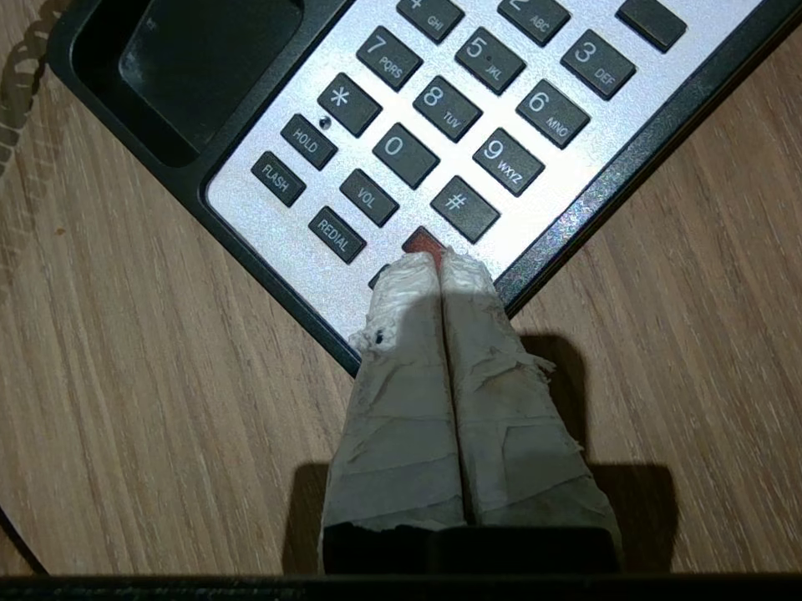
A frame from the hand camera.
### So how long's the keys? A rough figure will do.
Approximately 15mm.

